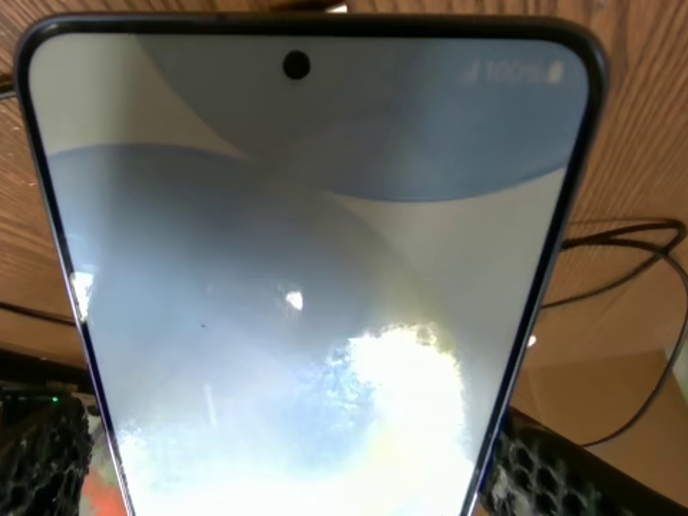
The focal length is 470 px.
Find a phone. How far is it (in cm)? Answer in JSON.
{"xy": [308, 169], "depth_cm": 6.4}
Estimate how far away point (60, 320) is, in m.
0.381
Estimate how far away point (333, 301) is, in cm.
7.2
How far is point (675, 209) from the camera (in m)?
0.303
